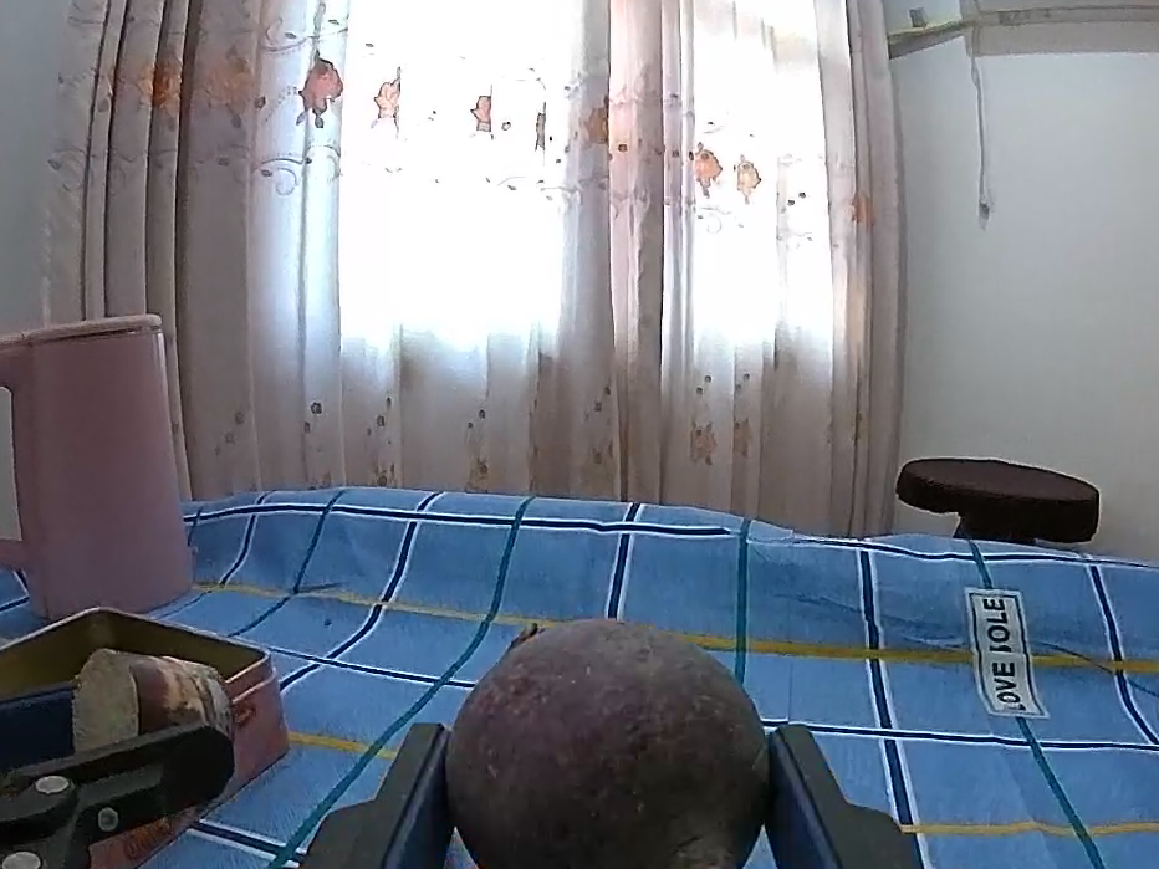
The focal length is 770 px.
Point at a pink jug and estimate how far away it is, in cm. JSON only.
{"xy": [87, 386], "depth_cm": 43.0}
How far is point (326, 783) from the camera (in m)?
0.297
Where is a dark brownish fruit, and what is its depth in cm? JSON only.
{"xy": [606, 767], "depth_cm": 9.2}
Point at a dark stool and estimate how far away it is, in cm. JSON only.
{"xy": [1020, 504], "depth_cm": 179.3}
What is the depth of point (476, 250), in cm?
133.9
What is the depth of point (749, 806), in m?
0.100
